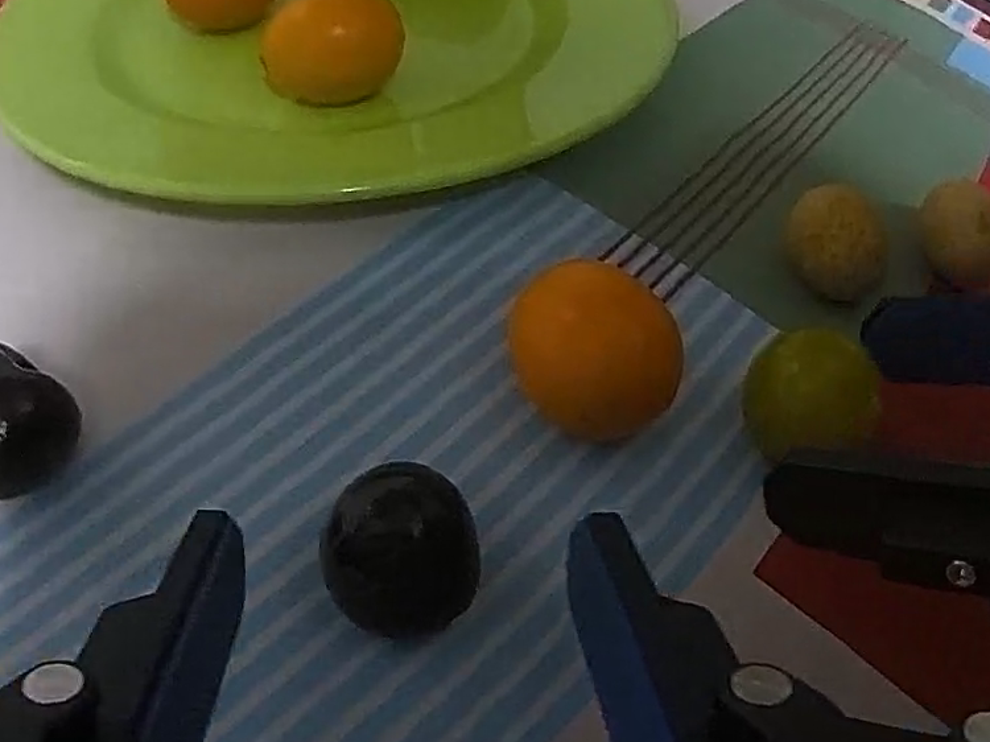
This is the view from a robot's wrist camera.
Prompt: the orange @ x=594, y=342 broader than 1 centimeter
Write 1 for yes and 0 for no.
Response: 1

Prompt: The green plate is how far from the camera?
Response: 23.1 centimeters.

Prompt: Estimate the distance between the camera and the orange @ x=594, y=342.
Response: 13.7 centimeters.

